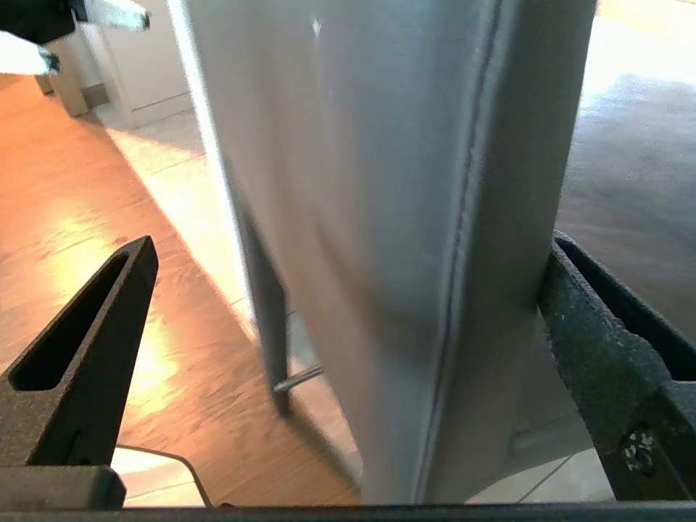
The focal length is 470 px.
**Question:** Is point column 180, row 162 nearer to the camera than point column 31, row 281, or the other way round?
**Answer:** Point column 31, row 281 is nearer the lens.

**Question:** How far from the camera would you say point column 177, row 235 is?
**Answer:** Its depth is about 1.12 m.

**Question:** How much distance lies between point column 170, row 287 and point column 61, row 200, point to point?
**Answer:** That's roughly 0.54 m.

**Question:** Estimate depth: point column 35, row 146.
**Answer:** I'd say 1.48 m.

